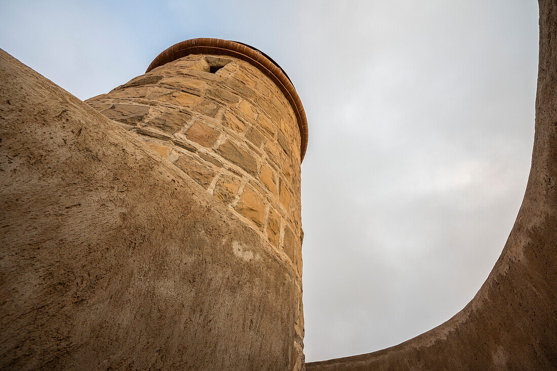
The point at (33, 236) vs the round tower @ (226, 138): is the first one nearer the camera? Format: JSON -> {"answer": true}
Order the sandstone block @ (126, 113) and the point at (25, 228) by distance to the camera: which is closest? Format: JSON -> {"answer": "point at (25, 228)"}
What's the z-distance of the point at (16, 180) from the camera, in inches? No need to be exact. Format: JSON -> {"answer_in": 72}
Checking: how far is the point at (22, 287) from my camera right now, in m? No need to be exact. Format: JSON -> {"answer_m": 1.76}
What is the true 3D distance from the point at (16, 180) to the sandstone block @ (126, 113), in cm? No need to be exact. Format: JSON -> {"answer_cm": 181}
